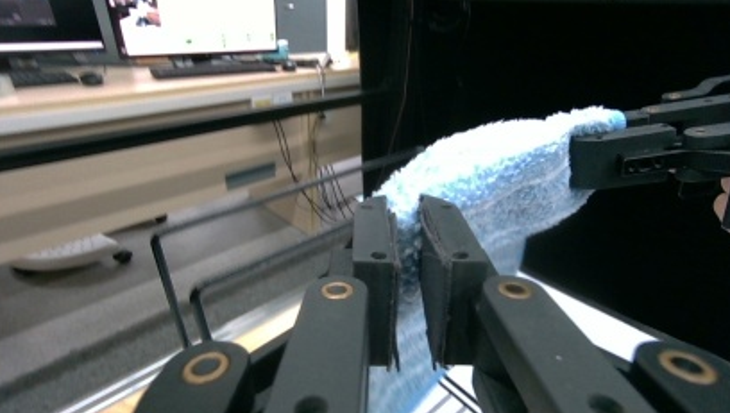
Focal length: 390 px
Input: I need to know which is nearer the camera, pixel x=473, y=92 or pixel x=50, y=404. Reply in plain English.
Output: Out of pixel x=473, y=92 and pixel x=50, y=404, closest to the camera is pixel x=50, y=404.
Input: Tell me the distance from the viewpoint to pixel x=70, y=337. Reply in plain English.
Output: From where the picture was taken, pixel x=70, y=337 is about 48.9 inches away.
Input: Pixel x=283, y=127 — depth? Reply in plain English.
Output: Measured from the camera, pixel x=283, y=127 is 60.4 inches away.
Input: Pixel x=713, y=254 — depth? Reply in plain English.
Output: Pixel x=713, y=254 sits 37.2 inches from the camera.
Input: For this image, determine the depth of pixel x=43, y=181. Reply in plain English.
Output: Pixel x=43, y=181 sits 42.4 inches from the camera.
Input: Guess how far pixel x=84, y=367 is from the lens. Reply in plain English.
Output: Pixel x=84, y=367 is at a depth of 45.1 inches.
